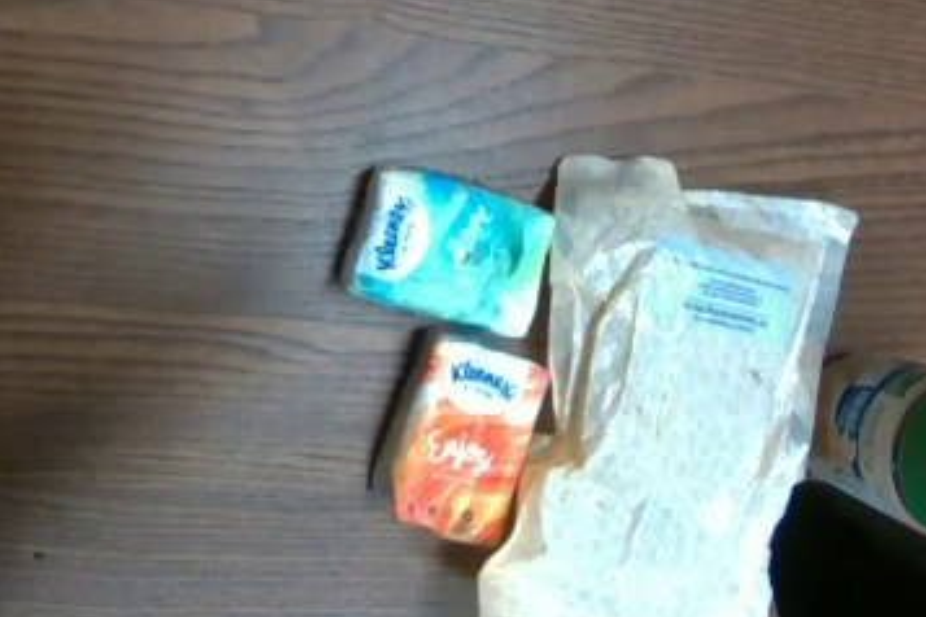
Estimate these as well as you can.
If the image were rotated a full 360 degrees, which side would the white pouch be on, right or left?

right

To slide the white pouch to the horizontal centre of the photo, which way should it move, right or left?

left

